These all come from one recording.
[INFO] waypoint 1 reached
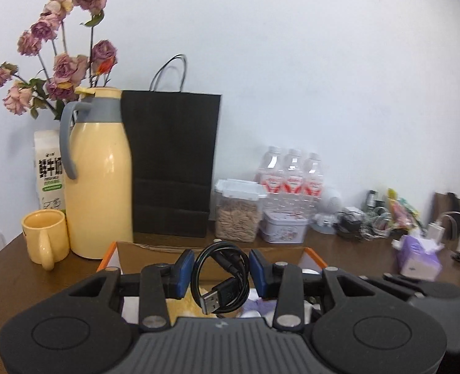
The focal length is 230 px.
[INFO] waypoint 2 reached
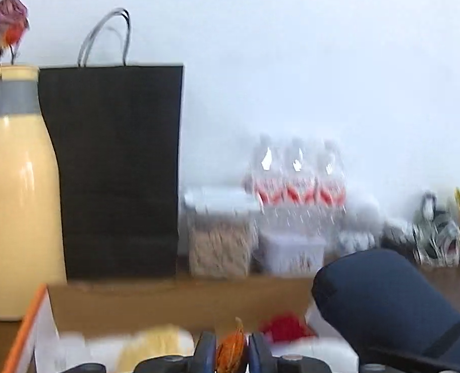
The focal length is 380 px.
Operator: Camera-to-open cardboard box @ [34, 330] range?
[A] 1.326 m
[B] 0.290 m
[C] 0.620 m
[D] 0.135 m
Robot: B
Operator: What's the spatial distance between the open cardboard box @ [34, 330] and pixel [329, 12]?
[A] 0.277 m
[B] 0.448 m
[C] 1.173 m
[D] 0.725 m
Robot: D
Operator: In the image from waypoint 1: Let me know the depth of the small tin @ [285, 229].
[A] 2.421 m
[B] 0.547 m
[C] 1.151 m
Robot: B
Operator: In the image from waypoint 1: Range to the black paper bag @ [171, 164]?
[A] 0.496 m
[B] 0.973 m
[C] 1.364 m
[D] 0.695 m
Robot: A
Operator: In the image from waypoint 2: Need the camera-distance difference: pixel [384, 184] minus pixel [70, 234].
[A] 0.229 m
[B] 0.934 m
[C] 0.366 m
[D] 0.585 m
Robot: A
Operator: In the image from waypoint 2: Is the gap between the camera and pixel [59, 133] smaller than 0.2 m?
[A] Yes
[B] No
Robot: B
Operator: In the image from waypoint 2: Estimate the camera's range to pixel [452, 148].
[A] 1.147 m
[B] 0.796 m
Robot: B
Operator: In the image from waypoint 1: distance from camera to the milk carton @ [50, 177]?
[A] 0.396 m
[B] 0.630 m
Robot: A
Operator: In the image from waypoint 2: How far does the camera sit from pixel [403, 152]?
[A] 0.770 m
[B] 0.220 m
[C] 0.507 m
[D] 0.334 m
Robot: A
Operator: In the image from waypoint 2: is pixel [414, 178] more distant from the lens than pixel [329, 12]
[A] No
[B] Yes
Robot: B
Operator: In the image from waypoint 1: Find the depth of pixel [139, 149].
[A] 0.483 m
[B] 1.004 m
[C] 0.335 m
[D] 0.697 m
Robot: A
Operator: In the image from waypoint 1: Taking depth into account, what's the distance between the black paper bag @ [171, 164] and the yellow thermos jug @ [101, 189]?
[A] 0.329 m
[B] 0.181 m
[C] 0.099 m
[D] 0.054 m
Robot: B
